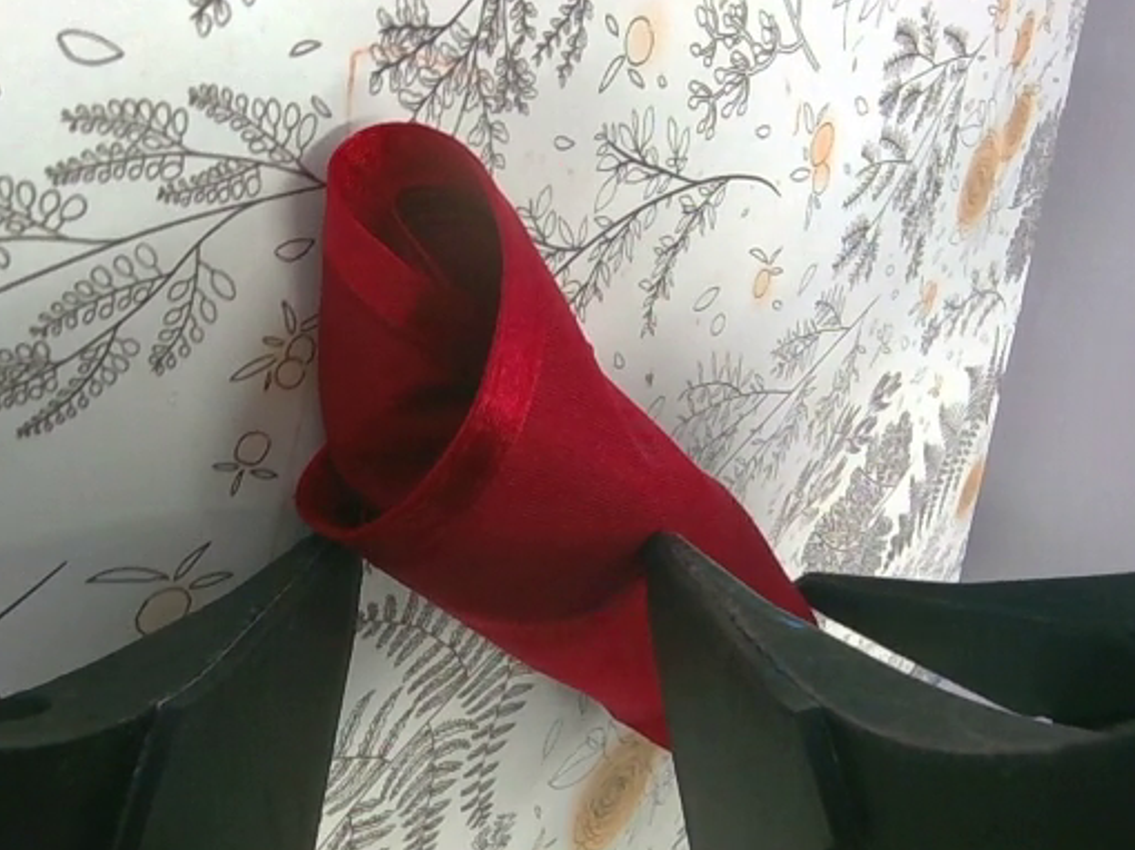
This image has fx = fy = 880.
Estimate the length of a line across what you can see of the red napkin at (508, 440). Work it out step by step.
Real span: about 4.8 cm
Endpoints: (361, 553), (600, 371)
Apparent span = sqrt((600 - 361)^2 + (553 - 371)^2) = 300 px
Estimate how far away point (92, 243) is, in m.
0.11
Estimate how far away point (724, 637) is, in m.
0.10
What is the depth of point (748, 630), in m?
0.10
